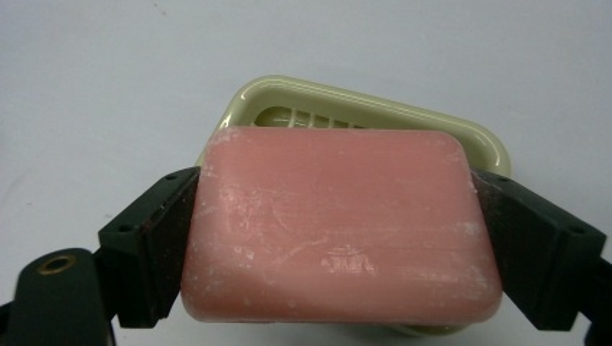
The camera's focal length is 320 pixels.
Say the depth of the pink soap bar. 7.2 cm
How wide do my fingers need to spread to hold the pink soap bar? 5.0 cm
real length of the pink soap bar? 7.1 cm
